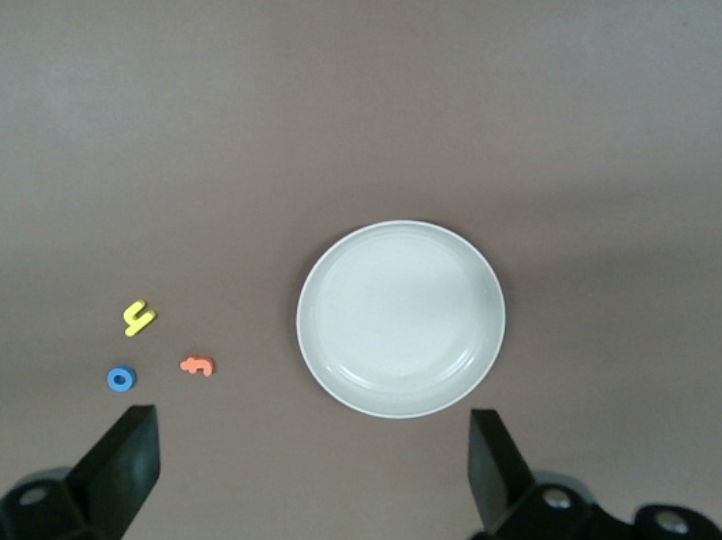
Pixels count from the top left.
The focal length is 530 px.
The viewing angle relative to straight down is 15 deg.
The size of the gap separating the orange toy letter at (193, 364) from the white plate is 0.092 m.
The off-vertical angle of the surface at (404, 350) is 89 deg.
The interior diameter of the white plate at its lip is 0.188 m.
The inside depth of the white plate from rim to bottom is 0.017 m.
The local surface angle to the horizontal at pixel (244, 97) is 0 deg.
